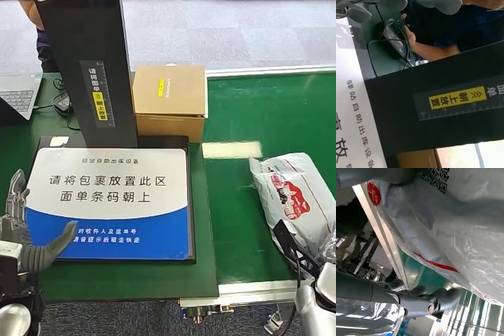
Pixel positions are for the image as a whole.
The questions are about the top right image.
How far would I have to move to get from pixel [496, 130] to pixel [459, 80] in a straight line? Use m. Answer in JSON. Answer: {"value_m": 0.093}
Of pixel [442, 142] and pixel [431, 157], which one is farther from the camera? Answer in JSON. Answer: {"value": "pixel [431, 157]"}
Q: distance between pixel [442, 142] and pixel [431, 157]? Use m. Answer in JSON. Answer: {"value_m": 0.079}
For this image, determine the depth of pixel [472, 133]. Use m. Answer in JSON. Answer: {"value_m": 0.394}
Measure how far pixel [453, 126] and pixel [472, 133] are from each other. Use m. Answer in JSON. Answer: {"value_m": 0.031}
